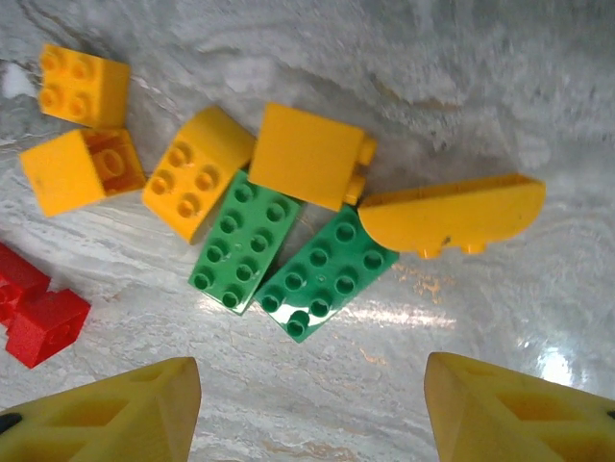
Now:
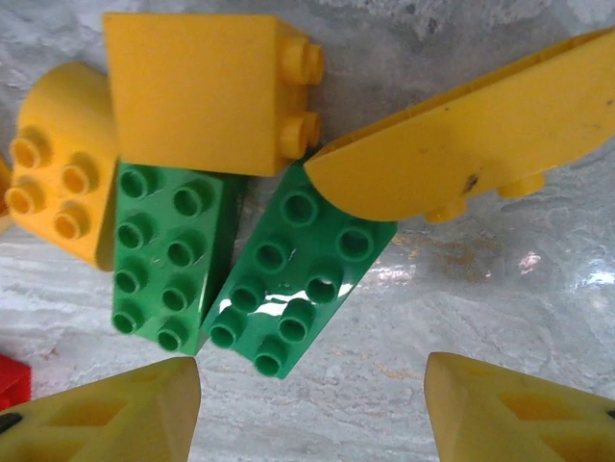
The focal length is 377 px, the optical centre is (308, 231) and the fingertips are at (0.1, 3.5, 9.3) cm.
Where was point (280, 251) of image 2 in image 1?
[326, 256]
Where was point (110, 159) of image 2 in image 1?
[229, 174]
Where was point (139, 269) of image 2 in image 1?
[224, 247]
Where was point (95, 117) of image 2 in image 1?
[226, 147]
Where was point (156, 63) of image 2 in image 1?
[290, 135]
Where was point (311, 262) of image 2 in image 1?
[342, 267]
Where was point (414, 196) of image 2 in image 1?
[415, 242]
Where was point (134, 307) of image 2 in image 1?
[209, 272]
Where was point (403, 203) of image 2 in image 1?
[408, 244]
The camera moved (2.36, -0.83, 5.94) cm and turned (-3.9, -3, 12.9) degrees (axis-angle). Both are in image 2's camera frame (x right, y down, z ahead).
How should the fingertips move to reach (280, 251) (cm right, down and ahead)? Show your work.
In image 1: (326, 256)
Lens distortion: small
Without the rotation = (326, 256) rotated by (3.9, 3, -12.9) degrees = (348, 224)
Shift in x = 348 − 280 = 68 px
Pixels from centre = 348 − 308 = 40 px
Depth = (focal length × move right − pixels from centre × move ahead) ÷ shift = (377 × 2.36 − 40 × 5.94) ÷ 68 = (889.72 − 237.6) ÷ 68 = 652.12 ÷ 68 = 9.6 cm
Right of the camera = (x − centre x) × depth ÷ focal length = (280 − 308) × 9.6 ÷ 377 = -0.7 cm
Down from the camera = (y − centre y) × depth ÷ focal length = (251 − 231) × 9.6 ÷ 377 = 0.5 cm
From the fingertips = (right, down, depth) − fingertips = (-0.7, 0.5, 9.6) − (0.1, 3.5, 9.3) = (-0.8, -3.0, 0.3) cm
If I closed now, would that point be between the fingertips? no
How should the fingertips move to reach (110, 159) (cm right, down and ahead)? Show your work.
In image 1: (229, 174)
Lens distortion: small
Without the rotation = (229, 174) rotated by (3.9, 3, -12.9) degrees = (235, 165)
Shift in x = 235 − 110 = 125 px
Pixels from centre = 235 − 308 = -73 px
Depth = (focal length × move right − pixels from centre × move ahead) ÷ shift = (377 × 2.36 − (-73) × 5.94) ÷ 125 = (889.72 − (-433.62)) ÷ 125 = 1323.34 ÷ 125 = 10.6 cm
Right of the camera = (x − centre x) × depth ÷ focal length = (110 − 308) × 10.6 ÷ 377 = -5.6 cm
Down from the camera = (y − centre y) × depth ÷ focal length = (159 − 231) × 10.6 ÷ 377 = -2.0 cm
From the fingertips = (right, down, depth) − fingertips = (-5.6, -2.0, 10.6) − (0.1, 3.5, 9.3) = (-5.7, -5.5, 1.3) cm
If I closed now, would that point be between the fingertips? no
